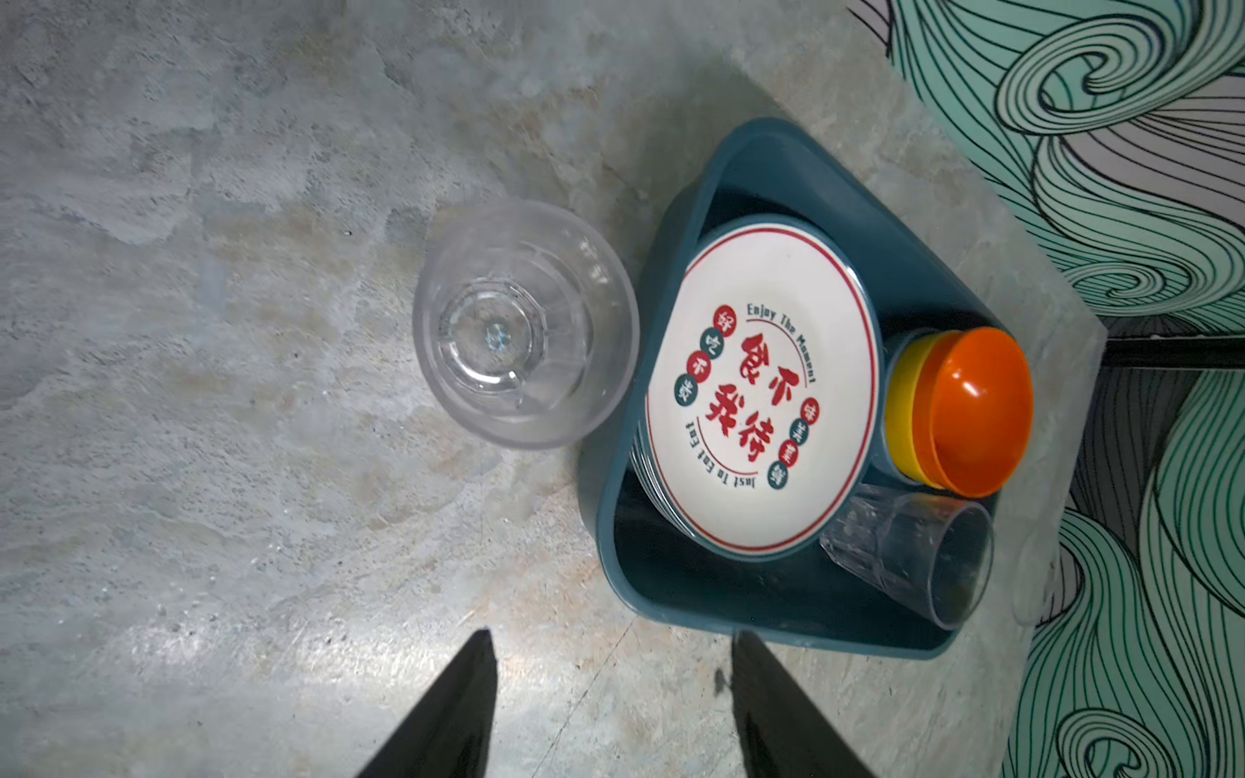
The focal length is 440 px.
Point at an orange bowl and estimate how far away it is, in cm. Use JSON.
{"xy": [974, 428], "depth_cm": 34.0}
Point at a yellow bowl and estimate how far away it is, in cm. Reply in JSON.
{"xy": [901, 393], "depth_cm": 31.0}
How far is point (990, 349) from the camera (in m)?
0.317
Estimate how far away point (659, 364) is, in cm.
24.5
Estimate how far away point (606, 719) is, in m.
0.291
